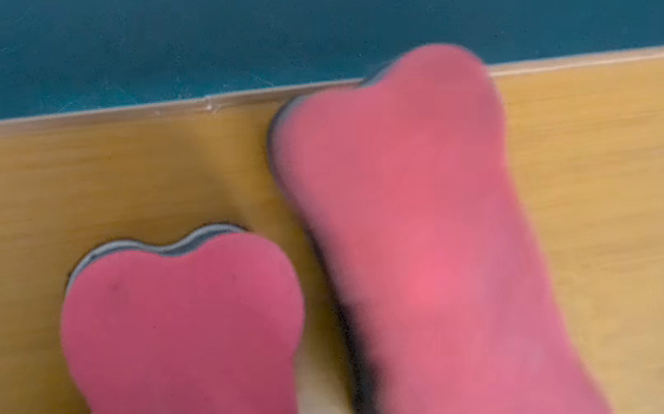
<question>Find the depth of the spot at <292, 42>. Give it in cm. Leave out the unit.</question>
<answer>25.1</answer>
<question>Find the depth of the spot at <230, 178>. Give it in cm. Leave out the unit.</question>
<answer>10.8</answer>
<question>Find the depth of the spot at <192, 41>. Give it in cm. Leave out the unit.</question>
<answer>23.5</answer>
